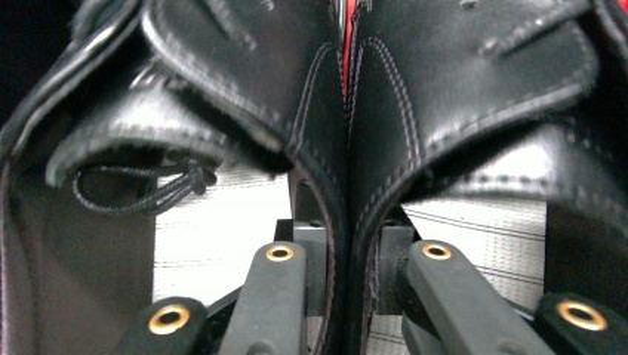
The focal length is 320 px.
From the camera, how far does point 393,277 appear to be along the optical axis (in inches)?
3.07

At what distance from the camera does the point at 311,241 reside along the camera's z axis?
7.8 cm
